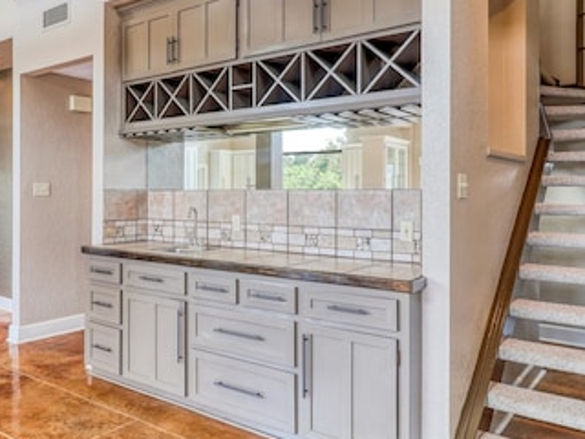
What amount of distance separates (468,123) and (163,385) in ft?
7.44

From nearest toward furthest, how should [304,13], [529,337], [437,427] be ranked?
[437,427] → [304,13] → [529,337]

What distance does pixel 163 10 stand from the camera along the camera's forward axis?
12.6 ft

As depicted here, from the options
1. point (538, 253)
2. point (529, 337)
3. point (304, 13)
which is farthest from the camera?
point (538, 253)

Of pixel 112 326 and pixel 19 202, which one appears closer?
pixel 112 326

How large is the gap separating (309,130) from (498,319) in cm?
153

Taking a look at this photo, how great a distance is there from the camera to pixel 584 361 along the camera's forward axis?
3.04 meters

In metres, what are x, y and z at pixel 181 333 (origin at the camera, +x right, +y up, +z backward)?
(-0.67, -0.68, -3.38)

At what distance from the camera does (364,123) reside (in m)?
3.59

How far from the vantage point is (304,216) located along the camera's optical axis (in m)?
3.75

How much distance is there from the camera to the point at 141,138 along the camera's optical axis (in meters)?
4.23

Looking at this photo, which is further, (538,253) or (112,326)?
(538,253)

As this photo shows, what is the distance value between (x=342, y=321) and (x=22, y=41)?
3.62 m

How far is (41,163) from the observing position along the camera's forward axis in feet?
15.6

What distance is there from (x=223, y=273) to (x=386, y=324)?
939 millimetres

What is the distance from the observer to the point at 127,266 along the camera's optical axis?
11.8 ft

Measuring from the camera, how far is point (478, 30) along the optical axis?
3029 mm

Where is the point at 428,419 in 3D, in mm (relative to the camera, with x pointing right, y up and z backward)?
(585, -895, -2787)

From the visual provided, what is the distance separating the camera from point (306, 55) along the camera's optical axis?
130 inches

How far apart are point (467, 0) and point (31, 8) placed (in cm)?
341

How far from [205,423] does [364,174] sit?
5.65ft

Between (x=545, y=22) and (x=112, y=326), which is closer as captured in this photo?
(x=112, y=326)

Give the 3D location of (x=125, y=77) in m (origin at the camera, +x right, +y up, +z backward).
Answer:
(-1.24, 1.05, -4.05)
